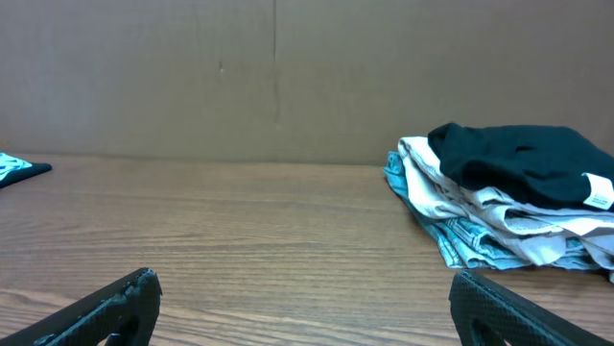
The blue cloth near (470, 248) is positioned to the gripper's right.
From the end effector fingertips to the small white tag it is 355 mm.
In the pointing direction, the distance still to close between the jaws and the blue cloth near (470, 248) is 212 mm.
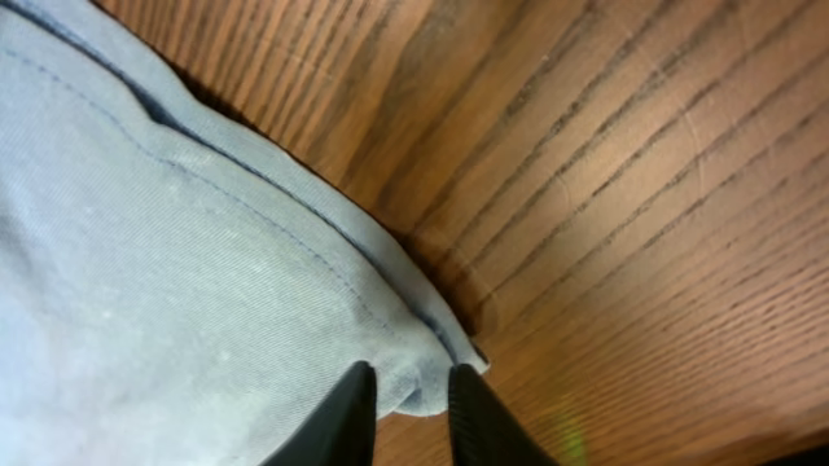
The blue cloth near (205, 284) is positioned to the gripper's left.
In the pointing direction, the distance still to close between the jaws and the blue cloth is 41 mm.
